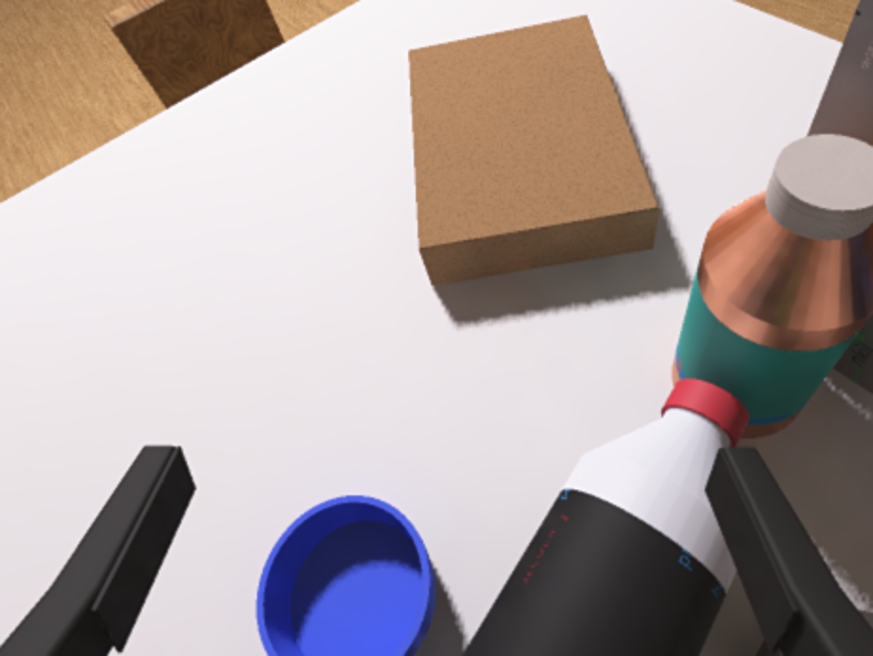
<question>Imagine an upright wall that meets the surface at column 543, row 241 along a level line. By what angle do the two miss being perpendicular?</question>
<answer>around 90 degrees</answer>
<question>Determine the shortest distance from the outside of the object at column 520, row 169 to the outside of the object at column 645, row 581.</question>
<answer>around 9.4 centimeters</answer>
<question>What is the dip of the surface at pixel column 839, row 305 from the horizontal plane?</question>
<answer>around 59 degrees</answer>
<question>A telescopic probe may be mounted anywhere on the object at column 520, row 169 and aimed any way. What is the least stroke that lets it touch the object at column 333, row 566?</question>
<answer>around 12.3 centimeters</answer>
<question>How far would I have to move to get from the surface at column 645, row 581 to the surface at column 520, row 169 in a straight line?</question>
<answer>around 21.6 centimeters</answer>
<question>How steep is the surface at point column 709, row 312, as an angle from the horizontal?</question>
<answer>around 90 degrees</answer>
